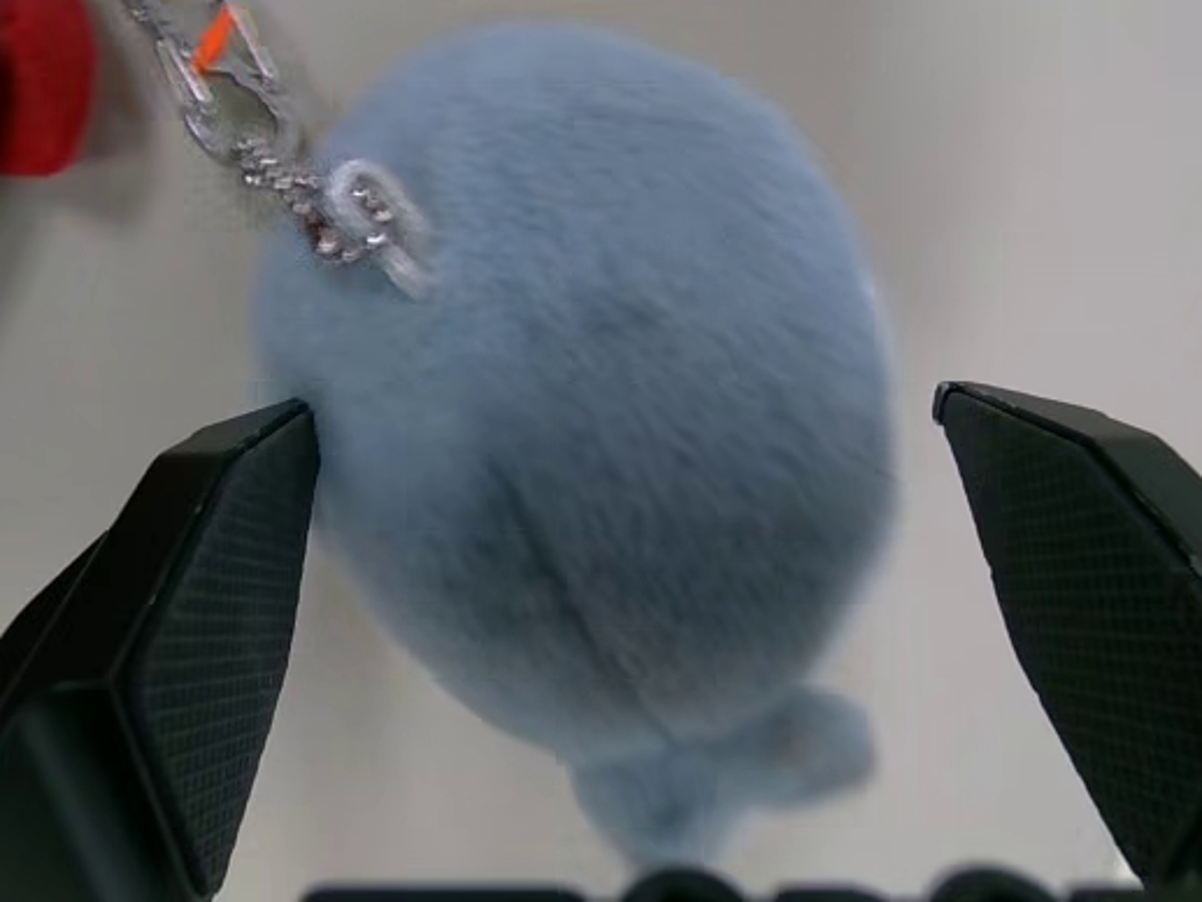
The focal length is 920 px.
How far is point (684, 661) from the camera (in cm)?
9.4
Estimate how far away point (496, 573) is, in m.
0.091
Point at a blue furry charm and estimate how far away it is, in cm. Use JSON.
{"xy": [605, 484], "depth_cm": 8.9}
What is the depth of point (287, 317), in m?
0.096
